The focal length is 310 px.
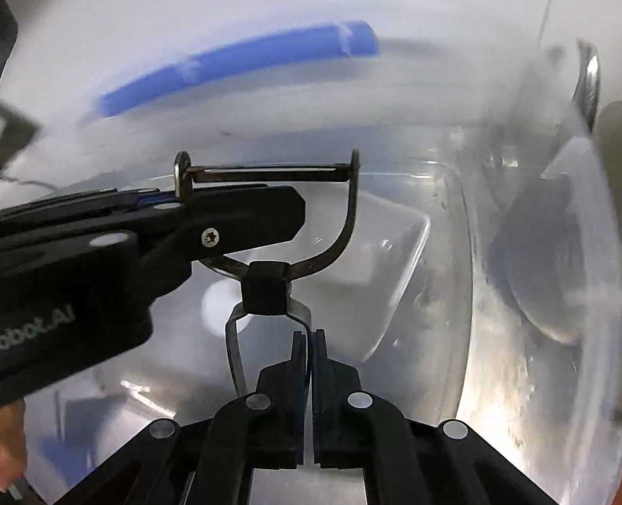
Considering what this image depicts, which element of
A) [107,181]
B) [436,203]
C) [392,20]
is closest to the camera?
[392,20]

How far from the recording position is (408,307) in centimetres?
19.6

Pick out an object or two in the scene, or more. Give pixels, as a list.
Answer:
- Y-shaped metal peeler (265, 290)

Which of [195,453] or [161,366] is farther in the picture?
[161,366]

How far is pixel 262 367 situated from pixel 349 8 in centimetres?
24.0

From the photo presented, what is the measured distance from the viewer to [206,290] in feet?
0.780

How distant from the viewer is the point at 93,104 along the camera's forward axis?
21.6 cm

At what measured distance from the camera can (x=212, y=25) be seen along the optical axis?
0.492 feet

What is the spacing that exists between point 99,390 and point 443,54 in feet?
1.337

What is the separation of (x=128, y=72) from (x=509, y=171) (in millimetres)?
314

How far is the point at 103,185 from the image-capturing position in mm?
334

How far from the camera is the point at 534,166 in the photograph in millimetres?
199

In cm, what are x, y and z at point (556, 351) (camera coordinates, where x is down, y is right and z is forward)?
(6.7, 17.2, 15.6)

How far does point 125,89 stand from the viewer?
0.659 feet

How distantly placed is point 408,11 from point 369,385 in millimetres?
232

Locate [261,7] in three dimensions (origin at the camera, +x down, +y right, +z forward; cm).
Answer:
(-14.5, -2.8, 13.8)

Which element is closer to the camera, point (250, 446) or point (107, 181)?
point (250, 446)

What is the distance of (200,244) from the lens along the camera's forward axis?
0.249 feet
